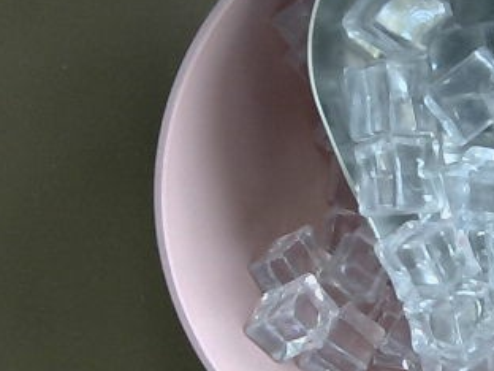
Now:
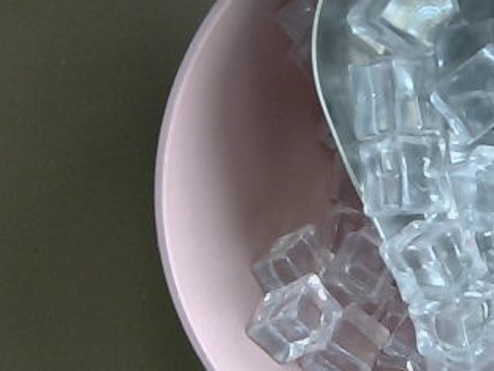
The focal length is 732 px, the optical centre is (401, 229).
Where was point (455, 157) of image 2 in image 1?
[448, 158]
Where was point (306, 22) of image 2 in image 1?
[302, 27]
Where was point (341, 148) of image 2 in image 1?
[336, 149]
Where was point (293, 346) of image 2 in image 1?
[290, 345]
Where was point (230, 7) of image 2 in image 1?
[228, 11]
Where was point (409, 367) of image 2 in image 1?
[404, 365]
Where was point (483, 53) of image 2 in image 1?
[475, 56]
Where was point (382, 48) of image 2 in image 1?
[377, 51]
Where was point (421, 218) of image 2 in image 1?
[416, 217]
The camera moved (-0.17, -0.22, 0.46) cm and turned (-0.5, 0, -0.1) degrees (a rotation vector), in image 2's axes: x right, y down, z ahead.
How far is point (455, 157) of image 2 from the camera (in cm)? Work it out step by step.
Same point in image 1: (448, 158)
Lens distortion: small
With the camera's turn undone = (448, 158) rotated by (0.5, 0, 0.1) degrees = (448, 152)
Parallax in x = 448 - 455 = -7 px, too small to triangulate
Estimated depth ≈ 22.6 cm
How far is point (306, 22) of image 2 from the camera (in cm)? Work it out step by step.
Same point in image 1: (302, 27)
Lens distortion: small
With the camera's turn undone = (302, 27) rotated by (0.5, 0, 0.1) degrees = (302, 20)
Parallax in x = 302 - 306 = -4 px, too small to triangulate
Estimated depth ≈ 25.3 cm
